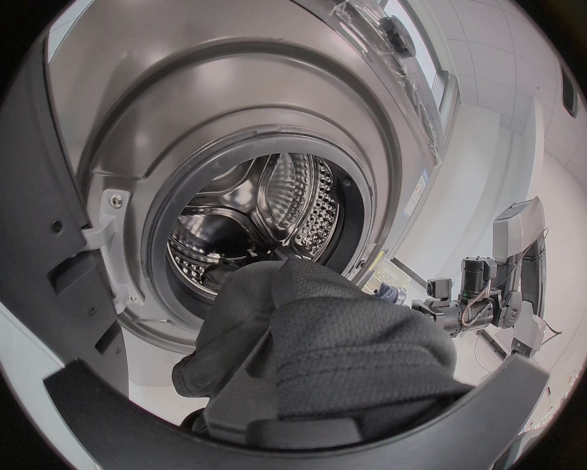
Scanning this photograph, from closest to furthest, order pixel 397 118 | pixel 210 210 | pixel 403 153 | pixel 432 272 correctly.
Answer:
pixel 397 118 < pixel 403 153 < pixel 210 210 < pixel 432 272

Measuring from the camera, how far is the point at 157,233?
107mm

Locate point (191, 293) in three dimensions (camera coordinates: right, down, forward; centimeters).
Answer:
(-16.0, 9.2, 21.4)

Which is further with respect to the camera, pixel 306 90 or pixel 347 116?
pixel 347 116

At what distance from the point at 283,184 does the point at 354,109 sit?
35.0 centimetres

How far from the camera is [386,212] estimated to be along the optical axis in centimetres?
26.5

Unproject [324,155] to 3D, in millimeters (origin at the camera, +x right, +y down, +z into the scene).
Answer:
(30, -77, 143)

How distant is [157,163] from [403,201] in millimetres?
359

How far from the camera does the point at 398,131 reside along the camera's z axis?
0.164 meters

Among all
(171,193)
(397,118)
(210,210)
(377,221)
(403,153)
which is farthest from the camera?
(210,210)

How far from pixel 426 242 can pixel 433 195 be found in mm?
680

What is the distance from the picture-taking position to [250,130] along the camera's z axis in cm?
10.4

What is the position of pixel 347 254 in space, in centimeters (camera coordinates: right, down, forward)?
(10.2, 3.7, 29.1)

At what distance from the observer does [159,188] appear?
9.4cm

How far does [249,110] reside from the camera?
0.100 meters

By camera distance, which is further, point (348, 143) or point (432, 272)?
point (432, 272)

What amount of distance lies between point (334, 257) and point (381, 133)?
0.237m

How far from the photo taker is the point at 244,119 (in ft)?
0.331

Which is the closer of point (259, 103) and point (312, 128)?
point (259, 103)

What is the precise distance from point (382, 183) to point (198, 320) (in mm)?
339

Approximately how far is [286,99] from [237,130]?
48 mm

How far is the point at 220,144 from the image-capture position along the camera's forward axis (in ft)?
0.328

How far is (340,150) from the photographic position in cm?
14.9
